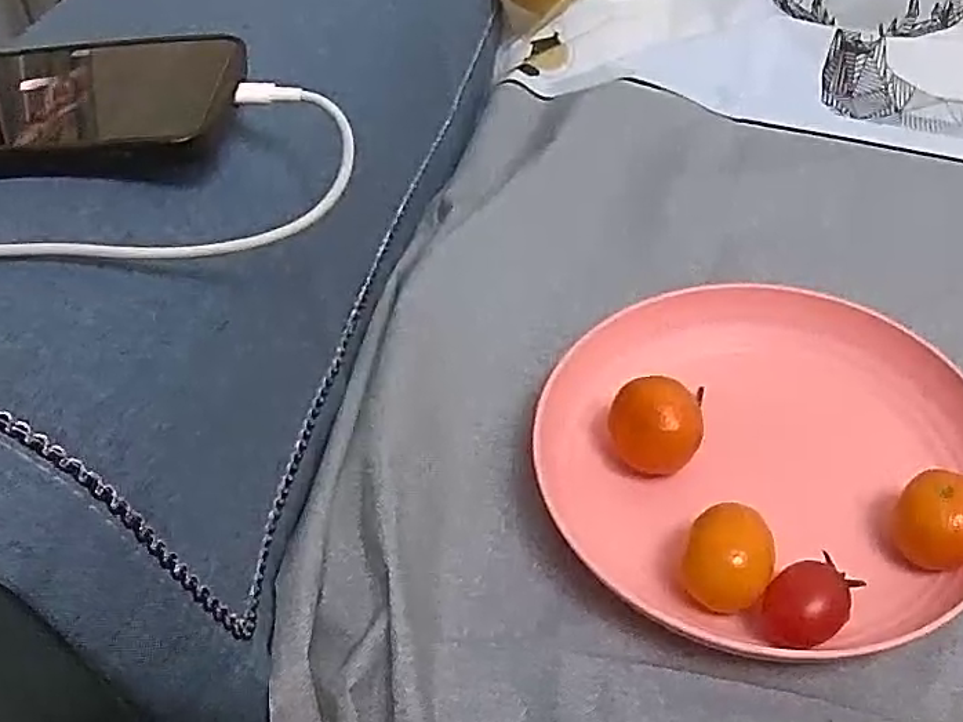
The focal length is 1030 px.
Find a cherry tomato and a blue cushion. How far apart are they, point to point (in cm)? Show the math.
Cherry tomato: at (807, 603), depth ≈ 35.5 cm
Blue cushion: at (166, 343), depth ≈ 30.3 cm
Difference across the image ≈ 22.9 cm
Depth difference = 35.5 - 30.3 = 5.2 cm
Total distance = √(difference across the image² + depth difference²) = √(22.9² + 5.2²) = 23.5 cm
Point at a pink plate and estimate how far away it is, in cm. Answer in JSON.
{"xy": [827, 358], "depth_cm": 45.9}
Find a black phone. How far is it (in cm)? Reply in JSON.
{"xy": [35, 111], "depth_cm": 31.9}
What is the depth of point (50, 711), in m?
0.30
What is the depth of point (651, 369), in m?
0.46
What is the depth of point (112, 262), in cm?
29.9
